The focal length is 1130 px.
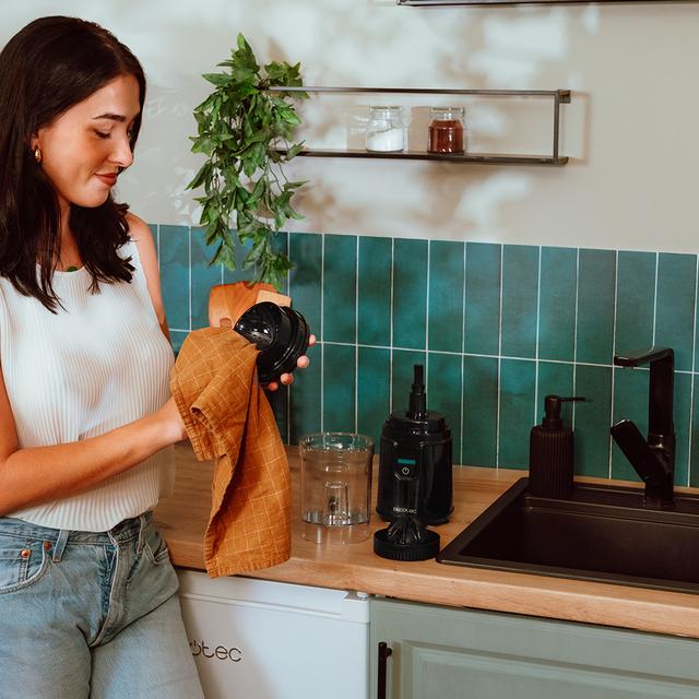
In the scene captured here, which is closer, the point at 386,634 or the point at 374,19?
the point at 386,634

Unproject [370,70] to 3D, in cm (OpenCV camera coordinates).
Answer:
(4, -55, 222)

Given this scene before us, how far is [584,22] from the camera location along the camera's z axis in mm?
2055

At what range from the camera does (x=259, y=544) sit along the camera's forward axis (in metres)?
1.67

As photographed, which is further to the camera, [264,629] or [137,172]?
[137,172]

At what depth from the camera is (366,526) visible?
75.3 inches

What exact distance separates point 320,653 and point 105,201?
790 mm

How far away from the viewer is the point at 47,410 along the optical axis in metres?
1.61

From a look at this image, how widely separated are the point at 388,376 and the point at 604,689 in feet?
2.82

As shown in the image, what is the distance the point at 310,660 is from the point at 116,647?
1.03 feet

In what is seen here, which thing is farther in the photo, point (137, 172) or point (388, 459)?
point (137, 172)

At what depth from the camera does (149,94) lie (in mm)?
2418

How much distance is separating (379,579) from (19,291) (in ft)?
2.23

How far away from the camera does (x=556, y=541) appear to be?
6.84 feet

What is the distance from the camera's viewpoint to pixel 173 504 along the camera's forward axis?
2025 millimetres

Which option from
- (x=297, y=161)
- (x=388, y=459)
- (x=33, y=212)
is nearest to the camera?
(x=33, y=212)

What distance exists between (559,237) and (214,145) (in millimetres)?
678

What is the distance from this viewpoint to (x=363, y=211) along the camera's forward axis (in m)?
2.29

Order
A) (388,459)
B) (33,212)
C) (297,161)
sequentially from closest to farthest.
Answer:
(33,212) → (388,459) → (297,161)

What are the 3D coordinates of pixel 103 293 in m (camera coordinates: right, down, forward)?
(-0.38, -0.09, 1.75)

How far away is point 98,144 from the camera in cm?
164

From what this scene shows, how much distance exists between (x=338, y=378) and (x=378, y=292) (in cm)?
20

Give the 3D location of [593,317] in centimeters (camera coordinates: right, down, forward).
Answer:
(46, -6, 214)
